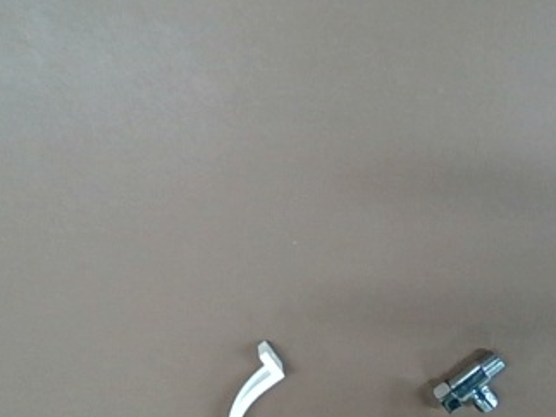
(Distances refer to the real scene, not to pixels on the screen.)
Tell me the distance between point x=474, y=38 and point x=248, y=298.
0.256 meters
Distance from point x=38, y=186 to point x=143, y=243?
0.089 meters
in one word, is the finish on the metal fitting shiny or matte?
shiny
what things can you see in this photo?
a curved piece and a metal fitting
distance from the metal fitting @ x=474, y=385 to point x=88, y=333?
0.310 meters
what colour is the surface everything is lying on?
greyish brown
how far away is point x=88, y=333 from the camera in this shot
0.531 meters
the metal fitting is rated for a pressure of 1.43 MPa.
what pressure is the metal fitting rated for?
1.43 MPa
